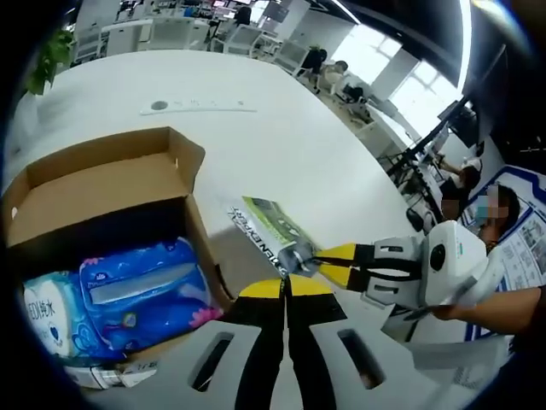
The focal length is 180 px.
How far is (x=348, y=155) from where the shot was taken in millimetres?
524

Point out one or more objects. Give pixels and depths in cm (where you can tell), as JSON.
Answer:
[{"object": "round white table", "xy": [281, 129], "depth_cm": 43.2}, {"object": "cardboard box", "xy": [103, 183]}]

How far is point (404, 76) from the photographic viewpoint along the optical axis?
2.950 m

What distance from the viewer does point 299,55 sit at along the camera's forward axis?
2155 millimetres

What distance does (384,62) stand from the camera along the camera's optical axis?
313.4cm

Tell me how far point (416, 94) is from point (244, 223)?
5.047 meters

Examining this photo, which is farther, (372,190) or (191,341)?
(372,190)

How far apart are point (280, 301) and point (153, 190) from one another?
0.131 metres

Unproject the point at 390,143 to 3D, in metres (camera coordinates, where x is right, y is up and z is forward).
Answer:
(1.470, 0.734, 2.047)

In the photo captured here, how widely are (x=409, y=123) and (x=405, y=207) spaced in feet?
13.830

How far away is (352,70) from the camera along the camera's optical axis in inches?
147.65

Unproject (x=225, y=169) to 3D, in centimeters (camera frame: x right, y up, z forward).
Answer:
(-9.0, 4.7, 28.2)

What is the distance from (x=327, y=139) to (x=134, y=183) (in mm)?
504

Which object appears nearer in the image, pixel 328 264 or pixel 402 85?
pixel 328 264

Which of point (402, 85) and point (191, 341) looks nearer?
point (191, 341)

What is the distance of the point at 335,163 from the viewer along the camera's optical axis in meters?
0.456

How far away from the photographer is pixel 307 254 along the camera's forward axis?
18.3 cm

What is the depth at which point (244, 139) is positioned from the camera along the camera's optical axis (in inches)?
13.64
